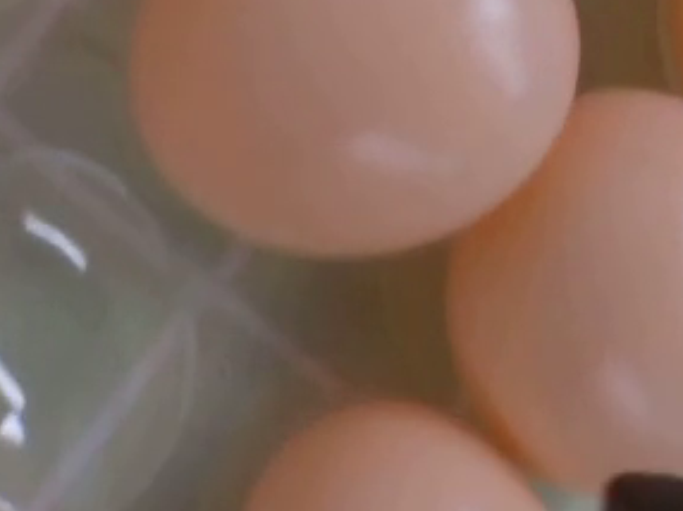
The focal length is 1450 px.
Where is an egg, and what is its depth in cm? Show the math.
Pixel: (357, 53)
Edges: (132, 60), (576, 60)
Size in the image = 576 - 132 = 444 px
Real size ≈ 5.4 cm
Distance = focal length × real size / size in the image = 1450 × 5.4 / 444 = 17.6 cm
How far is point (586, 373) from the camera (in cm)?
18.0
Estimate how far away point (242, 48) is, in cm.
16.6
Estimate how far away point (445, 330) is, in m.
0.208
